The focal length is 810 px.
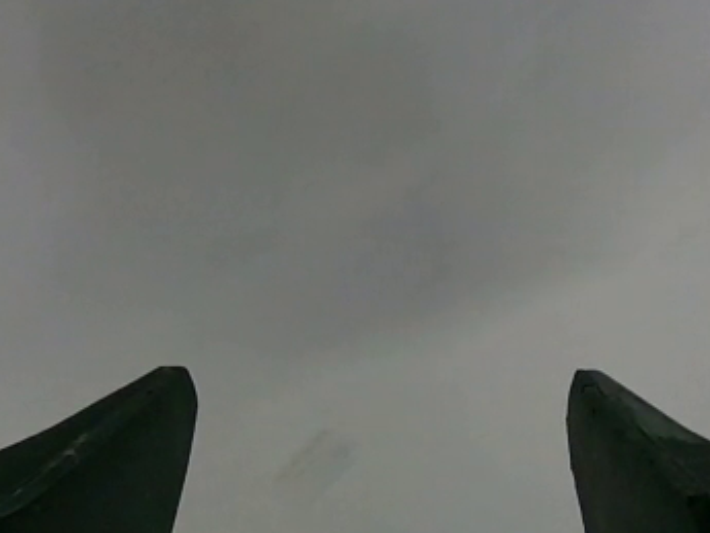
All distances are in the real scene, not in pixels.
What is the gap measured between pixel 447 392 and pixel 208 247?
0.293ft

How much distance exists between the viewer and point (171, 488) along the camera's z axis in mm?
138

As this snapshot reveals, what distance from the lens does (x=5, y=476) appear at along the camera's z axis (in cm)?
9.5

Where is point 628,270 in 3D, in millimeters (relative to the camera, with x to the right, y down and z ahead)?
(72, 1, 208)

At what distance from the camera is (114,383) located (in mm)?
286

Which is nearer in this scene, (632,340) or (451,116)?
(451,116)

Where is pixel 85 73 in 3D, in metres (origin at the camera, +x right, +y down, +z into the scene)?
(-0.062, -0.045, 0.193)

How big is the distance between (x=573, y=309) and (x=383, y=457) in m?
0.105

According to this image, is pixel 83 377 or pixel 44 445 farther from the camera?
pixel 83 377

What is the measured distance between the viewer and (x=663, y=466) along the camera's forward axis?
9.2 centimetres

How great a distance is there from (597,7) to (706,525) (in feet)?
0.373

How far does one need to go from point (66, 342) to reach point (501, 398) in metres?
0.144

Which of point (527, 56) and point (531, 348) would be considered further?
point (531, 348)

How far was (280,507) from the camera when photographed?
333mm

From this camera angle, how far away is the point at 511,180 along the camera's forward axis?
194 mm

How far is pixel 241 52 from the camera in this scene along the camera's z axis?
0.595ft

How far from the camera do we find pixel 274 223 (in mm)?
217

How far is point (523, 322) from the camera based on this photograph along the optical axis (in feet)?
0.751

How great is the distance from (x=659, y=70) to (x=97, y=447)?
132 millimetres

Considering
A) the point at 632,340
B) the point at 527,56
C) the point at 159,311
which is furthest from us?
the point at 159,311

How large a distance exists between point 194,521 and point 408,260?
0.646 ft

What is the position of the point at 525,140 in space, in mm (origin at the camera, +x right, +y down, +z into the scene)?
(40, -29, 185)

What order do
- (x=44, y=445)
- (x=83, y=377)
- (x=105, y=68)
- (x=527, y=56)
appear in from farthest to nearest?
(x=83, y=377)
(x=105, y=68)
(x=527, y=56)
(x=44, y=445)
